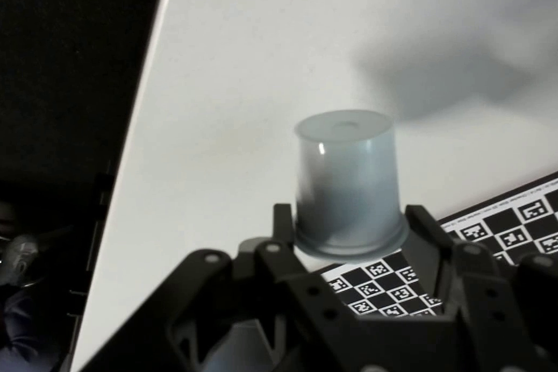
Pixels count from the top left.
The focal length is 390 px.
> How wide must the gripper open to fit around the small translucent white cup? Tell me briefly.
I'd estimate 0.04 meters.
> How long is the small translucent white cup, measured along its longest visible side? Tell me briefly.
It comes to about 0.06 meters.
> Could you figure out which of the small translucent white cup and the checkerboard is farther away? Tell me briefly.
Farther: the checkerboard
